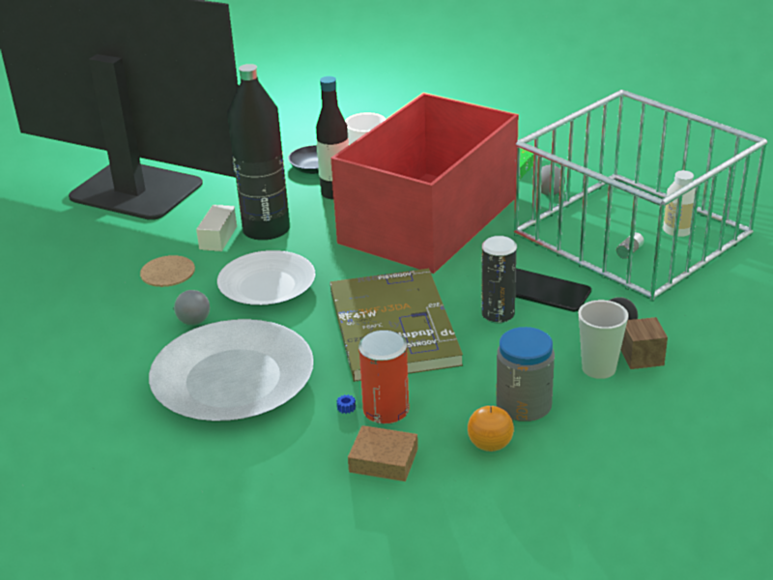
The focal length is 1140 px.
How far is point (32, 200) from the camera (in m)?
2.206
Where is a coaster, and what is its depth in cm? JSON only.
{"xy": [167, 271], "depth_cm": 196.9}
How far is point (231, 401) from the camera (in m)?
1.668
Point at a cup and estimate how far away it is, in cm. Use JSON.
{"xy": [601, 336], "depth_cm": 163.1}
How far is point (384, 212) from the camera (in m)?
1.929
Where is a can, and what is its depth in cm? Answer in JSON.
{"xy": [384, 377], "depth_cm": 156.6}
